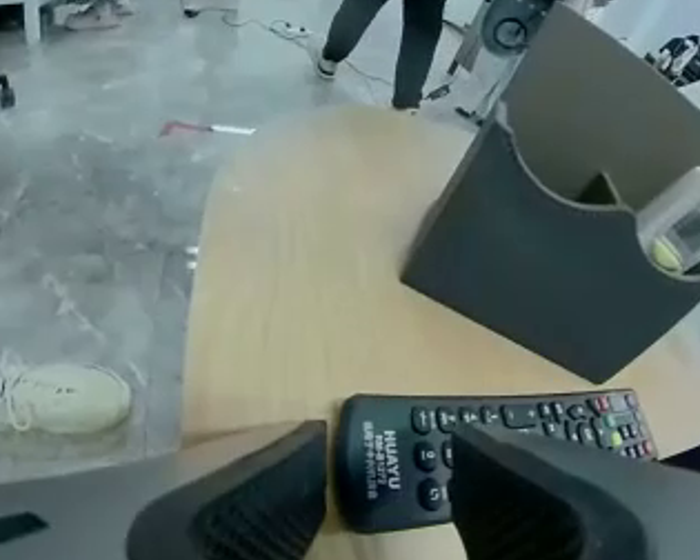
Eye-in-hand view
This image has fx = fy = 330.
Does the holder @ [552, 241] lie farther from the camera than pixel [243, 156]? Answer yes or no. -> no
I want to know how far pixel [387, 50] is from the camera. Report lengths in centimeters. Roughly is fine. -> ~230 centimeters
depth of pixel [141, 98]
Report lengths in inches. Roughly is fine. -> ~39 inches
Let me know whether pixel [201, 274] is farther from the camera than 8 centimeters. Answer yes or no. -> yes
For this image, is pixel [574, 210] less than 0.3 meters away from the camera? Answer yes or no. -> yes
